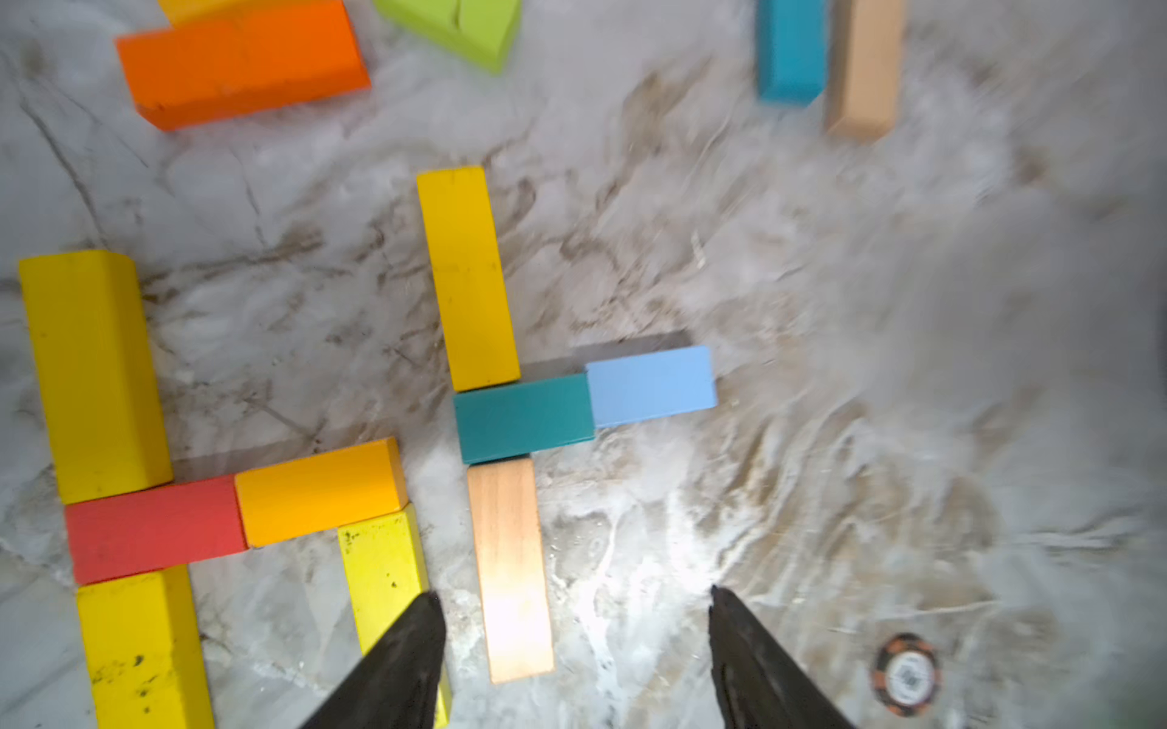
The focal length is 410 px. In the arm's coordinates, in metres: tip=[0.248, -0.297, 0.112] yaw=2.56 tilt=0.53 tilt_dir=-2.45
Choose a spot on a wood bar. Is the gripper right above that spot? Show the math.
Wood bar: at (512, 567)
Where the gripper would land: (542, 508)
Error right in the image ~ -0.013 m
Error up in the image ~ -0.023 m
Image right, in the arm's axes = (cos(yaw), sin(yaw)) = (cos(2.56), sin(2.56)) = (-0.836, 0.549)
Image up, in the arm's axes = (-sin(yaw), cos(yaw)) = (-0.549, -0.836)
Move = error right * image right + error up * image up = -0.013 * (-0.836, 0.549) + (-0.023) * (-0.549, -0.836) = (0.023, 0.012) m
Goal = tip + move = (0.248, -0.297) + (0.023, 0.012) = (0.271, -0.285) m
Length of the move = sqrt(0.023**2 + 0.012**2) = 0.026 m
Lined up (within 0.02 m)? 0.026 >= 0.02, so no
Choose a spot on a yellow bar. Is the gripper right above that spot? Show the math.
Yellow bar: at (467, 278)
Where the gripper would land: (542, 508)
Error right in the image ~ -0.034 m
Error up in the image ~ 0.095 m
Image right, in the arm's axes = (cos(yaw), sin(yaw)) = (cos(2.56), sin(2.56)) = (-0.836, 0.549)
Image up, in the arm's axes = (-sin(yaw), cos(yaw)) = (-0.549, -0.836)
Move = error right * image right + error up * image up = -0.034 * (-0.836, 0.549) + 0.095 * (-0.549, -0.836) = (-0.024, -0.098) m
Goal = tip + move = (0.248, -0.297) + (-0.024, -0.098) = (0.224, -0.395) m
Length of the move = sqrt((-0.024)**2 + (-0.098)**2) = 0.101 m
Lined up (within 0.02 m)? 0.101 >= 0.02, so no
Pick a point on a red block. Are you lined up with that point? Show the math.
Red block: at (155, 530)
Where the gripper would land: (542, 508)
Error right in the image ~ -0.152 m
Error up in the image ~ -0.002 m
Image right, in the arm's axes = (cos(yaw), sin(yaw)) = (cos(2.56), sin(2.56)) = (-0.836, 0.549)
Image up, in the arm's axes = (-sin(yaw), cos(yaw)) = (-0.549, -0.836)
Move = error right * image right + error up * image up = -0.152 * (-0.836, 0.549) + (-0.002) * (-0.549, -0.836) = (0.128, -0.082) m
Goal = tip + move = (0.248, -0.297) + (0.128, -0.082) = (0.376, -0.379) m
Length of the move = sqrt(0.128**2 + (-0.082)**2) = 0.152 m
Lined up (within 0.02 m)? 0.152 >= 0.02, so no
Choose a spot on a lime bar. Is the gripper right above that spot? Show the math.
Lime bar: at (382, 580)
Where the gripper would land: (542, 508)
Error right in the image ~ -0.067 m
Error up in the image ~ -0.025 m
Image right, in the arm's axes = (cos(yaw), sin(yaw)) = (cos(2.56), sin(2.56)) = (-0.836, 0.549)
Image up, in the arm's axes = (-sin(yaw), cos(yaw)) = (-0.549, -0.836)
Move = error right * image right + error up * image up = -0.067 * (-0.836, 0.549) + (-0.025) * (-0.549, -0.836) = (0.070, -0.016) m
Goal = tip + move = (0.248, -0.297) + (0.070, -0.016) = (0.318, -0.313) m
Length of the move = sqrt(0.070**2 + (-0.016)**2) = 0.072 m
Lined up (within 0.02 m)? 0.072 >= 0.02, so no
